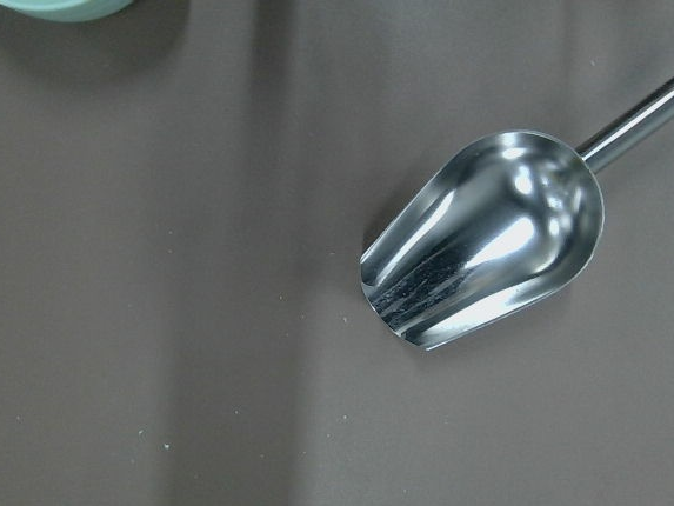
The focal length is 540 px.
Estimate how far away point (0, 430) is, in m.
0.36
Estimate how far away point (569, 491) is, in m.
0.35
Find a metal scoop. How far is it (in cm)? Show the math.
Location: (500, 230)
Opposite edges: (504, 132), (601, 228)
Apparent size = sqrt((601 - 504)**2 + (228 - 132)**2) = 136 px
Physical size ~ 7.7 cm
Distance from the camera = focal length * physical size / apparent size = 540 * 7.7 / 136 = 30.6 cm
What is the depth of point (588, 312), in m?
0.35
